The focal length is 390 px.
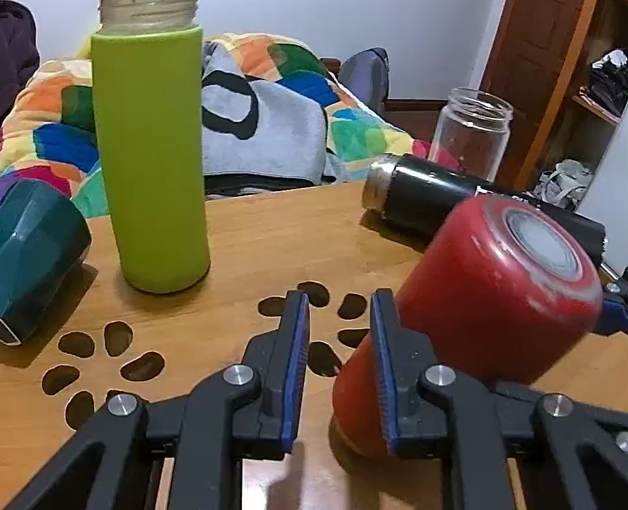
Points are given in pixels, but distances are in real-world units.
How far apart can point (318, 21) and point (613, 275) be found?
1771 mm

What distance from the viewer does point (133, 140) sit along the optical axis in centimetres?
17.6

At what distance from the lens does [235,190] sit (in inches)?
16.97

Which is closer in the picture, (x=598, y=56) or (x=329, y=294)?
(x=329, y=294)

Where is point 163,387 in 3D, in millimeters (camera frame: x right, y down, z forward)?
(-83, 74, 193)

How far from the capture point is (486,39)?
208.8 cm

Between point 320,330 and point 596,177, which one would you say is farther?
point 596,177

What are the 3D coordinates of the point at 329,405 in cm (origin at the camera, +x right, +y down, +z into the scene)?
(0.7, 8.2, 19.8)

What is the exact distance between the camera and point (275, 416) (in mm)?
78

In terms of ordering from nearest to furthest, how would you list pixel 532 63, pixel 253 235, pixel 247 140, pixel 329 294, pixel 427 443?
pixel 427 443 < pixel 329 294 < pixel 253 235 < pixel 247 140 < pixel 532 63

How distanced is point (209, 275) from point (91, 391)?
11.7cm

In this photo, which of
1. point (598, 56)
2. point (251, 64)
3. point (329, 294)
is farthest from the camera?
point (598, 56)

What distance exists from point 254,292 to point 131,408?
18.7cm

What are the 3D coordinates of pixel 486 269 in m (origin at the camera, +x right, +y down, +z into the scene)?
(0.043, 0.004, 0.090)

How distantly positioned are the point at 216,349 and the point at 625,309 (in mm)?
211

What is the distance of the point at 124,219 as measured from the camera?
20.7 centimetres

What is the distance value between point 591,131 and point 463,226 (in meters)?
1.836

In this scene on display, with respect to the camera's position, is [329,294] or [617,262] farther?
[617,262]

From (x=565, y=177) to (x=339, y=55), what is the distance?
128.3 cm

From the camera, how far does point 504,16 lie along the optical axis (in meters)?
1.916

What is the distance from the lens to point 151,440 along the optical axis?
7.0cm

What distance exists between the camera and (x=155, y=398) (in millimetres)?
187

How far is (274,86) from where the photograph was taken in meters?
0.581
